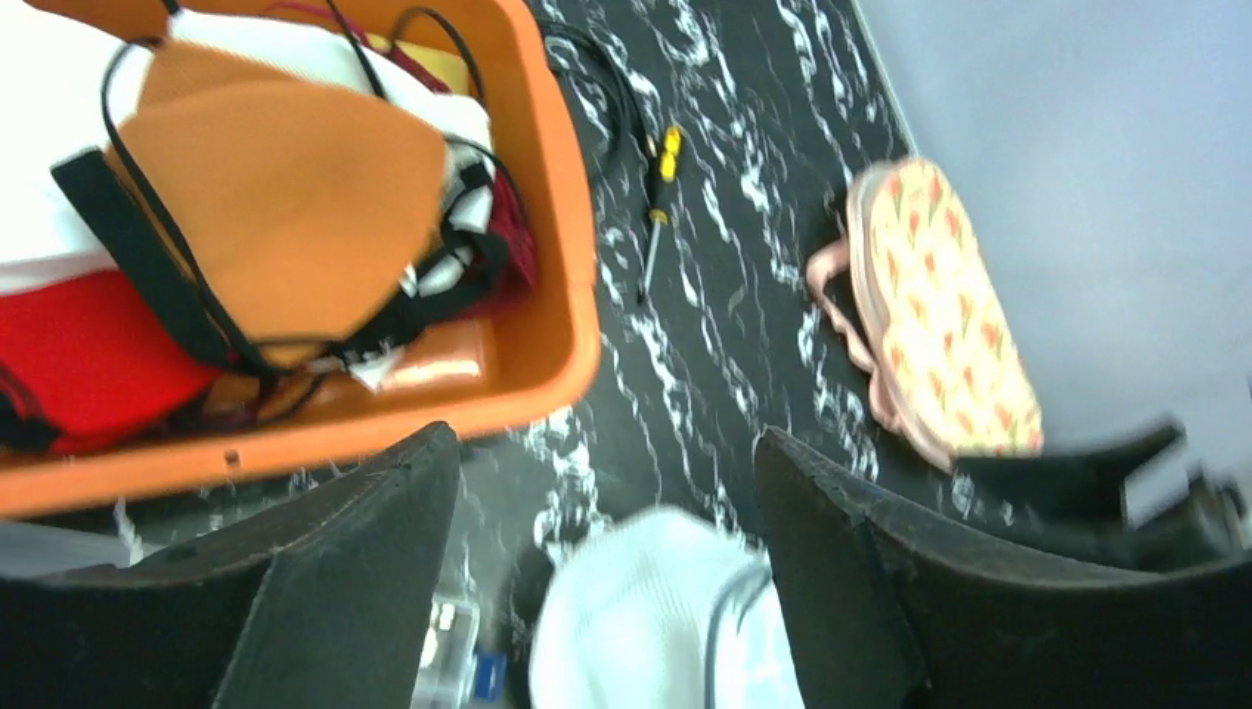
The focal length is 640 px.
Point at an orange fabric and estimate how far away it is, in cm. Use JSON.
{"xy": [293, 169], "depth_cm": 29.9}
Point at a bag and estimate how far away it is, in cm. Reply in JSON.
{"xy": [954, 399], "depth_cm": 60.0}
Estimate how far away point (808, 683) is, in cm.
11.2
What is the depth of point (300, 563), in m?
0.076
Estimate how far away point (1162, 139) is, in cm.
55.9
